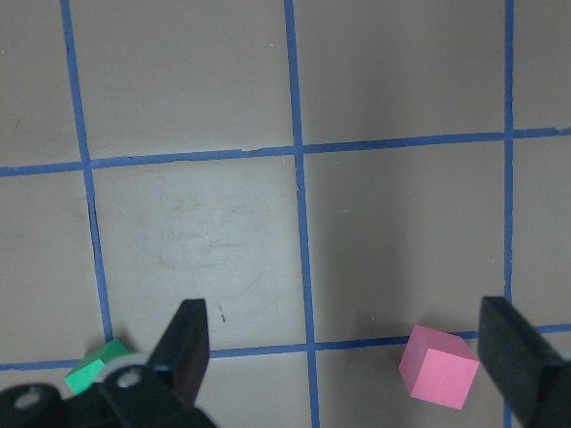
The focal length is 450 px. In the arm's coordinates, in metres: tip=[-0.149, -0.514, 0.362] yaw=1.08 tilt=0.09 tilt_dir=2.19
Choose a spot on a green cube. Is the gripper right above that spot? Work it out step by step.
Green cube: at (83, 373)
Spot straight below the gripper: (314, 191)
Error right in the image ≈ -0.255 m
Error up in the image ≈ -0.187 m
Image right, in the arm's axes = (cos(yaw), sin(yaw)) = (cos(1.08), sin(1.08)) = (0.471, 0.882)
Image up, in the arm's axes = (-sin(yaw), cos(yaw)) = (-0.882, 0.471)
Move = error right · image right + error up · image up = -0.255 · (0.471, 0.882) + (-0.187) · (-0.882, 0.471) = (0.045, -0.313) m
Target = tip + move = (-0.149, -0.514) + (0.045, -0.313) = (-0.104, -0.827) m
Distance to move = √(0.045² + (-0.313)²) = 0.316 m
Lined up (within 0.02 m)? 0.316 ≥ 0.02, so no
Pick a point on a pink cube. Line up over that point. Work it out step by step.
Pink cube: at (439, 365)
Spot straight below the gripper: (314, 191)
Error right in the image ≈ 0.129 m
Error up in the image ≈ -0.184 m
Image right, in the arm's axes = (cos(yaw), sin(yaw)) = (cos(1.08), sin(1.08)) = (0.471, 0.882)
Image up, in the arm's axes = (-sin(yaw), cos(yaw)) = (-0.882, 0.471)
Move = error right · image right + error up · image up = 0.129 · (0.471, 0.882) + (-0.184) · (-0.882, 0.471) = (0.223, 0.027) m
Target = tip + move = (-0.149, -0.514) + (0.223, 0.027) = (0.074, -0.487) m
Distance to move = √(0.223² + 0.027²) = 0.225 m
Lined up already (within 0.02 m)? 0.225 ≥ 0.02, so no
